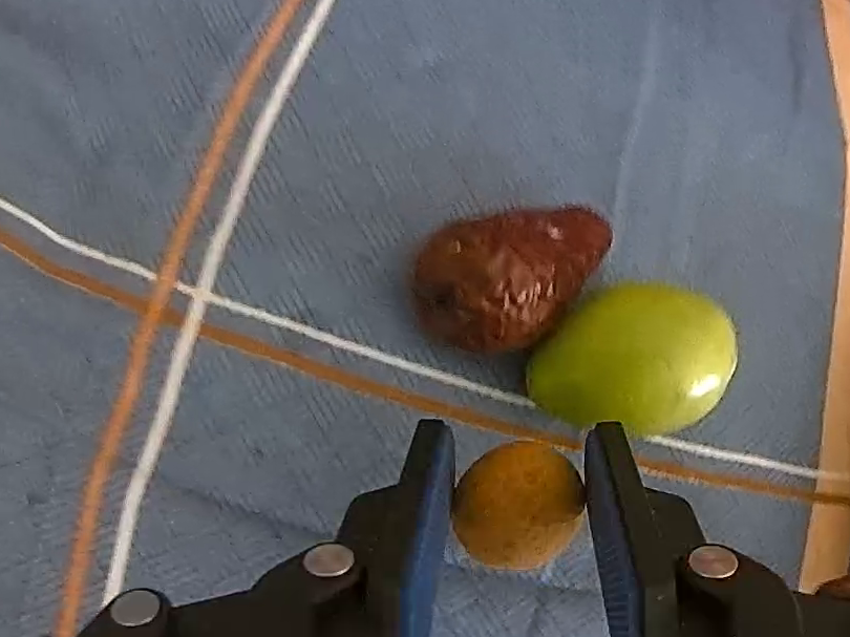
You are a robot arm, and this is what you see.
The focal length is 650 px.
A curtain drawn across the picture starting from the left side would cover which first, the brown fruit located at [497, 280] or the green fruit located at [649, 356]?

The brown fruit

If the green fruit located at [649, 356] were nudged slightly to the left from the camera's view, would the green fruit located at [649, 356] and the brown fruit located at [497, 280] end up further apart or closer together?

Closer together

